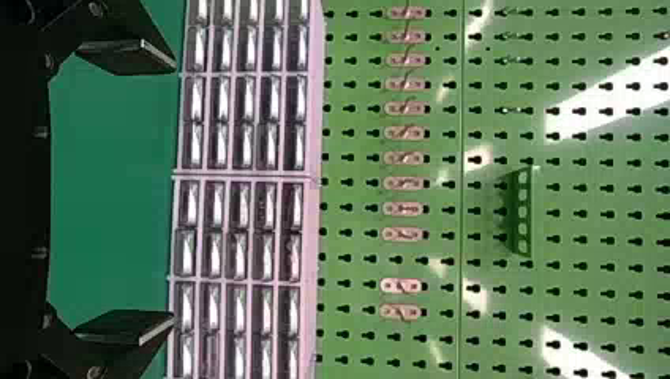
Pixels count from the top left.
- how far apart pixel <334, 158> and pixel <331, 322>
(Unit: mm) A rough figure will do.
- about 325 mm
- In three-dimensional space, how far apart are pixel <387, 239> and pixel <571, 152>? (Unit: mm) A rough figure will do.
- about 392 mm
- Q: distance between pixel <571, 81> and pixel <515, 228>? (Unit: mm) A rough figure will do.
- about 312 mm
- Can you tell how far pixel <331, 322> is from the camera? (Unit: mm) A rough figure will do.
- about 670 mm
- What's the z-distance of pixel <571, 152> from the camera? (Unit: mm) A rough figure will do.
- about 653 mm
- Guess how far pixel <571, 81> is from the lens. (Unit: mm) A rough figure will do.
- about 660 mm
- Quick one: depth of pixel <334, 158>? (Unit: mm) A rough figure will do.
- about 687 mm
